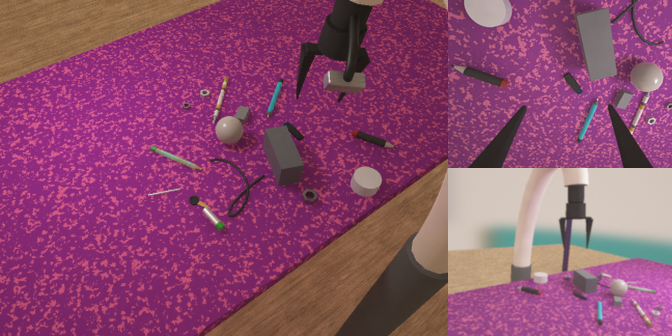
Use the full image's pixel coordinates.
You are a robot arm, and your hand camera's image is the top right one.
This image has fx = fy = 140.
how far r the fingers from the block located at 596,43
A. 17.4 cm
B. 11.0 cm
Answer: B
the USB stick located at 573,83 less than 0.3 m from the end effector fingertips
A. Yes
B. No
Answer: A
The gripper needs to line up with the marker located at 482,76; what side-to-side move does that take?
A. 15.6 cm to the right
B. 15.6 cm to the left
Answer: B
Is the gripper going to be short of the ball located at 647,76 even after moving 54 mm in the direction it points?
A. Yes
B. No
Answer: A
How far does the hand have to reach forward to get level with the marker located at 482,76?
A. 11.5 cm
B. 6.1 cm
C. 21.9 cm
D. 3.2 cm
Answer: A
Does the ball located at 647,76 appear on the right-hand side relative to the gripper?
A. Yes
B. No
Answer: A
